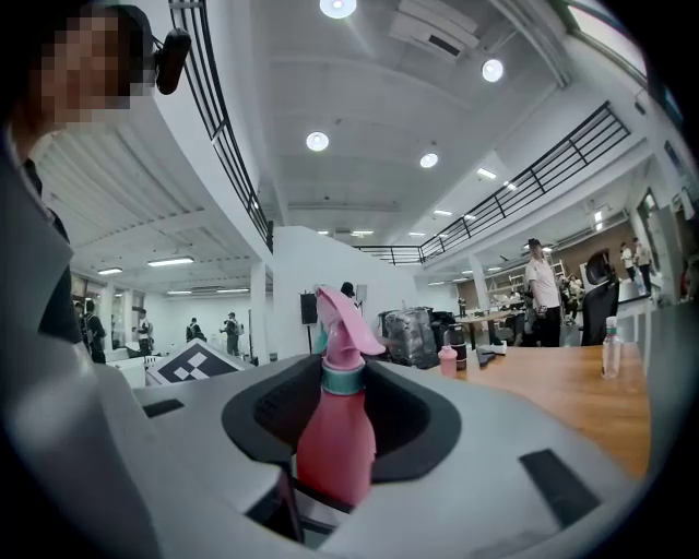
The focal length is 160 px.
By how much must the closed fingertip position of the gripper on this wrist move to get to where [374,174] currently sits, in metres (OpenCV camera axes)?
(0.766, -2.808, 3.826)

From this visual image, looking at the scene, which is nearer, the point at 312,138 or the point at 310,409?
the point at 310,409

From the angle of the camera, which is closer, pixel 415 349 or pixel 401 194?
pixel 415 349

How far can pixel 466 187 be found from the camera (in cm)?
420.6

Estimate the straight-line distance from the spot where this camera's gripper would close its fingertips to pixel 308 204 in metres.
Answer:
5.193

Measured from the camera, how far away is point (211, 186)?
1.214m

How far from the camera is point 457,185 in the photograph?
13.712 feet

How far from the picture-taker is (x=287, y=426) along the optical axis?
6.3cm

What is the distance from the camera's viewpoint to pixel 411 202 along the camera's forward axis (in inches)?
194.83

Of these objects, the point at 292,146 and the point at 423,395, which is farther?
the point at 292,146

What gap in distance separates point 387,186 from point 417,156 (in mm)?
1172

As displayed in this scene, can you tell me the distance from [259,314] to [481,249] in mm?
5172

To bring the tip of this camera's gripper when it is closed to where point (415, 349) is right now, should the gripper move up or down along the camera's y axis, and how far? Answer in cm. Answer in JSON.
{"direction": "down", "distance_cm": 110.5}

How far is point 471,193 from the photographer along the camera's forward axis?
4.434 metres

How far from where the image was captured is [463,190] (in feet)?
14.219

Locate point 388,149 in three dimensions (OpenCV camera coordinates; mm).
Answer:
(1022, -3076, 3287)

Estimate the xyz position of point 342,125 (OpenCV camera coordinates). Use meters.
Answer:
(-0.066, -3.177, 2.698)

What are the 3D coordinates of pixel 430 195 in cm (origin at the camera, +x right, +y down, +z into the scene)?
(278.4, -266.0, 470.1)

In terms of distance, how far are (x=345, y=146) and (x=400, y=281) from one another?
348.0 centimetres

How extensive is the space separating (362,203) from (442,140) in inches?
112.62

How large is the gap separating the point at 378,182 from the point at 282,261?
334.7 centimetres

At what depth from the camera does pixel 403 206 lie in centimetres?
513.4

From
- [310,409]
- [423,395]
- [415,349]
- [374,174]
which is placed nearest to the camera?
[423,395]

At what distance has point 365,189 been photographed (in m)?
4.382

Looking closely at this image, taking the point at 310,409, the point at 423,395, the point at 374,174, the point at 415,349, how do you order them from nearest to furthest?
the point at 423,395 → the point at 310,409 → the point at 415,349 → the point at 374,174

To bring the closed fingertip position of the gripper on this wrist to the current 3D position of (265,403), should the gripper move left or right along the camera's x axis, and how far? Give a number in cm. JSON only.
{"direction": "left", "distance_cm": 2.5}

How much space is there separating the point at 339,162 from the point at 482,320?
4367 millimetres
